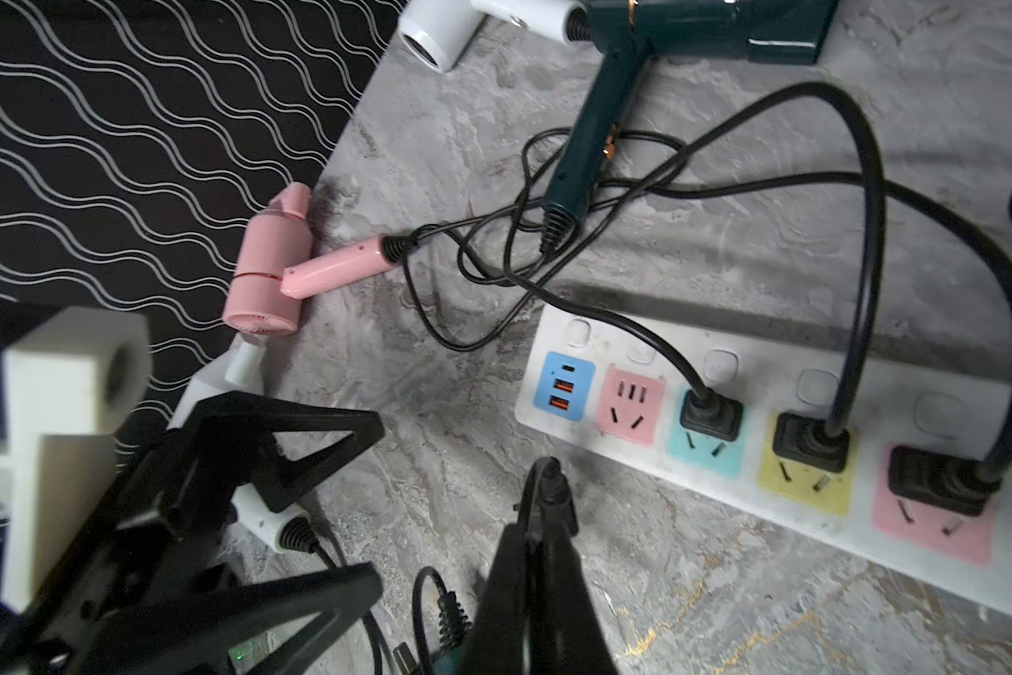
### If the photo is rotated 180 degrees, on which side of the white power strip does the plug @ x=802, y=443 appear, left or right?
left

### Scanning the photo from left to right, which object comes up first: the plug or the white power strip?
the white power strip

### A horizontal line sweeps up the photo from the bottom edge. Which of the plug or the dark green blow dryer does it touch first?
the plug

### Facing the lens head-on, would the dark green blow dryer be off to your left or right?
left

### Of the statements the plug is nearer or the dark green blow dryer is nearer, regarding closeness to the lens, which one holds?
the plug is nearer

